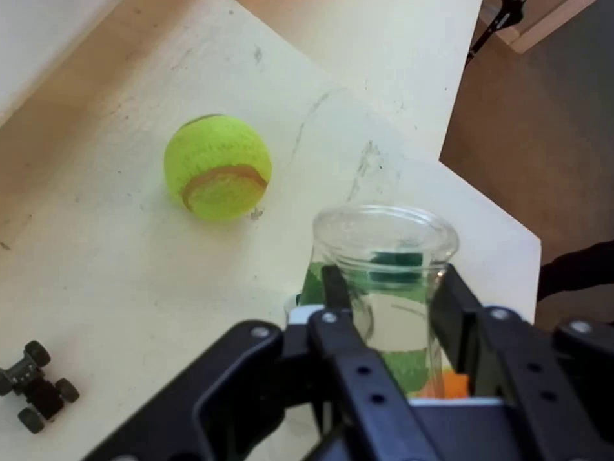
Q1. How far does the camera sit from the spot at pixel (22,391)?
A1. 0.226 m

Q2. Relative to the glossy white counter @ (146,268), how far back does the spot at pixel (499,123) sit?
A2. 2.255 m

Q3. Tell me whether the spot at pixel (95,73) is closer to the camera than the spot at pixel (547,119). Reply YES or NO.
A3. YES

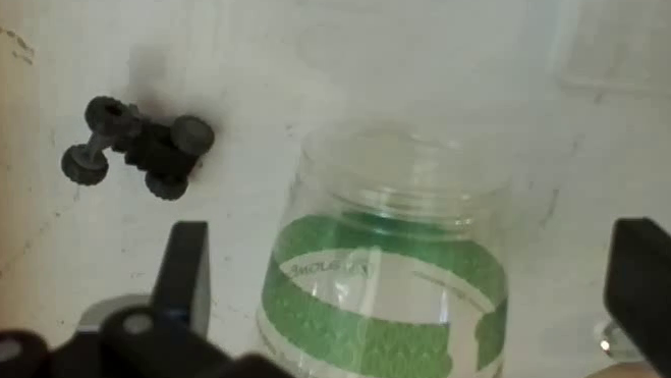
Q4. How far does the camera sit from the spot at pixel (592,59)?
A4. 0.197 m

Q5. Tell me whether the spot at pixel (397,0) is closer to the camera than the spot at pixel (90,194). Reply YES or NO.
A5. YES

